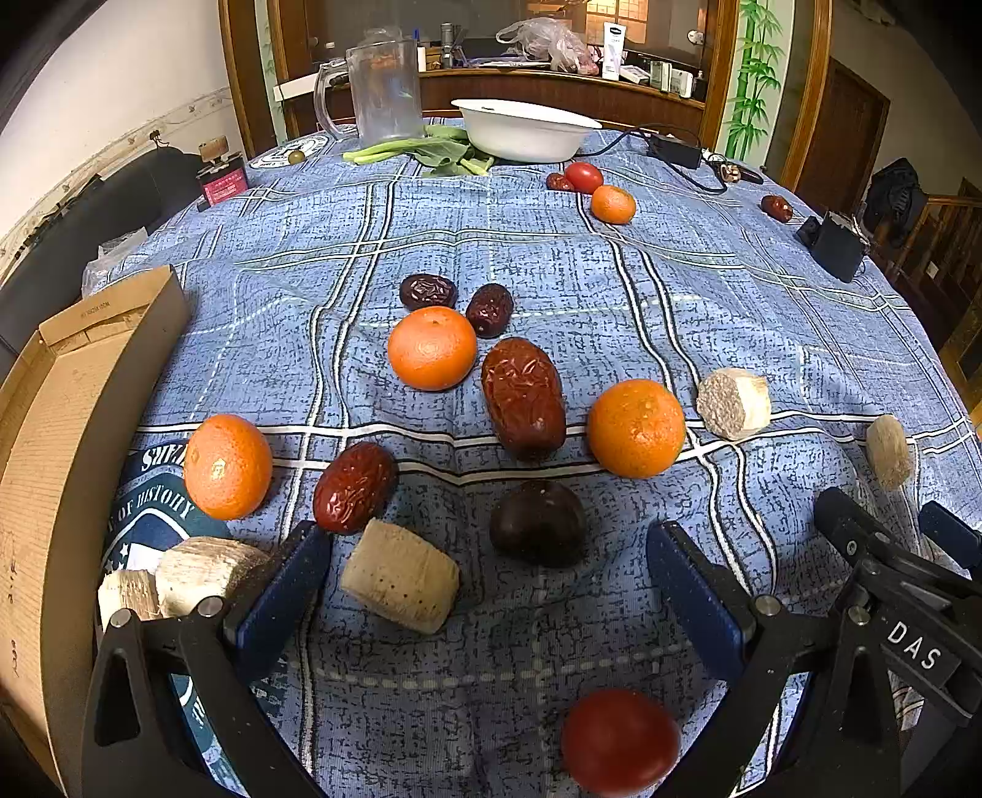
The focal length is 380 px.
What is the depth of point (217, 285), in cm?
18.5
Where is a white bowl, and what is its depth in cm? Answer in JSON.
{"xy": [522, 129], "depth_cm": 26.6}
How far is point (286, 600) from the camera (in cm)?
7.7
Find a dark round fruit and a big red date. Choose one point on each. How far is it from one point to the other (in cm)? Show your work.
Dark round fruit: pixel (539, 522), depth ~ 9.7 cm
Big red date: pixel (523, 396), depth ~ 11.8 cm
Gap in the image plane ~ 3.4 cm
Depth gap = 11.8 - 9.7 = 2.1 cm
Distance = sqrt(gap in the image plane**2 + depth gap**2) = sqrt(3.4**2 + 2.1**2) = 4.0 cm
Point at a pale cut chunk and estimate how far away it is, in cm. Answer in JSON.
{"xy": [401, 576], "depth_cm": 8.1}
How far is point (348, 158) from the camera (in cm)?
33.6
